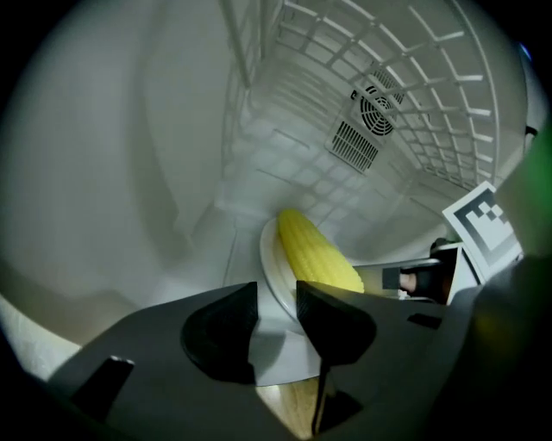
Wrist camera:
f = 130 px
Prompt: Please identify which of the spot at pixel [338, 156] and the spot at pixel [254, 122] is nearest the camera.
Response: It's the spot at pixel [254, 122].

Prompt: Estimate how far from the lens the spot at pixel [228, 162] is. [inches]
Response: I'd estimate 6.6 inches.

Prompt: Range to the spot at pixel [236, 133], in inches?
Response: Estimated at 5.8 inches.

Prompt: Identify the one closer to the camera: the spot at pixel [311, 152] or the spot at pixel [294, 207].
Response: The spot at pixel [311, 152] is in front.

Prompt: What is the distance between the camera and the spot at pixel [388, 210], in inches?
Response: Approximately 9.5 inches.

Prompt: How far is the spot at pixel [388, 210] to the spot at pixel [228, 162], in inches?
Response: Somewhere around 13.0 inches.

